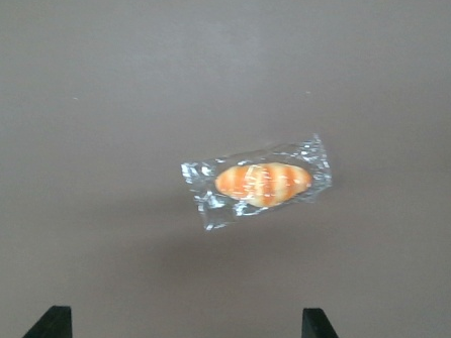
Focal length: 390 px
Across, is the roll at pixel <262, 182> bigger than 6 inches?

No.

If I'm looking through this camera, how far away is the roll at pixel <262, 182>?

0.550 metres.

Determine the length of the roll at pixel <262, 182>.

0.134 metres.

